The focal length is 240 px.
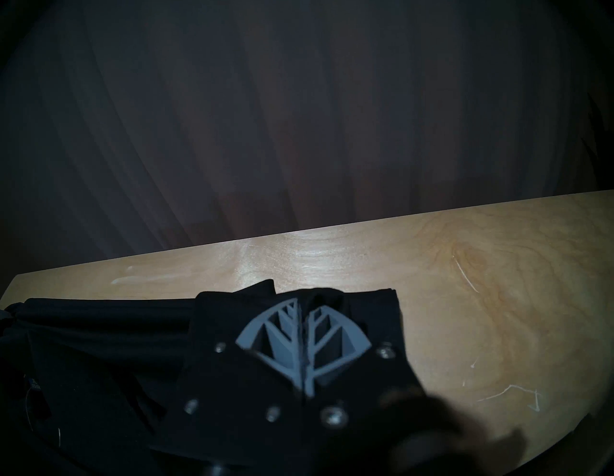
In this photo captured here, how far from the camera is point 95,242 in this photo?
103.4 cm

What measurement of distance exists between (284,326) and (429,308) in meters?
0.114

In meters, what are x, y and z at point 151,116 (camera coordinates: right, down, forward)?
(-0.490, -0.387, 0.679)

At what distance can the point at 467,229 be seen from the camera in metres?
0.201

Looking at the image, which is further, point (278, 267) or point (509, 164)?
point (509, 164)

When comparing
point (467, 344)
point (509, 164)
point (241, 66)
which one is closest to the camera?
point (467, 344)

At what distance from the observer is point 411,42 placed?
50.8 centimetres

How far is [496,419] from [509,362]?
0.120 feet

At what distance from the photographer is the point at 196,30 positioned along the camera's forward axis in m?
0.532

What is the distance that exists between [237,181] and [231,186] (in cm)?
3.4

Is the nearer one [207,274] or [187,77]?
[207,274]

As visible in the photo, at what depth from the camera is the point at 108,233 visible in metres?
0.996

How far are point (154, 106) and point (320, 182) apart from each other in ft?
1.955

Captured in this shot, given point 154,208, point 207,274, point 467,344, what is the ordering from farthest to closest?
point 154,208
point 207,274
point 467,344

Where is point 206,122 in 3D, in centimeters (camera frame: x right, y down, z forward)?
(-30.4, -35.6, 69.8)

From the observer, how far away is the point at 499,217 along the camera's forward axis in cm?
20.1

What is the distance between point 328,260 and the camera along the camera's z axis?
0.212 metres

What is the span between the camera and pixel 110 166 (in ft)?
2.551

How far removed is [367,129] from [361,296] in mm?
649

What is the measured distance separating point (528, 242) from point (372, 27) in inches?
24.62

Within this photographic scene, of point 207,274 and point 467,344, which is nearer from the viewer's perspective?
point 467,344

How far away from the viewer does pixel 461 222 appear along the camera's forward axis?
0.685ft

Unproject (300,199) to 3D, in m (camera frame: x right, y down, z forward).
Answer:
(-0.010, -0.137, 0.860)
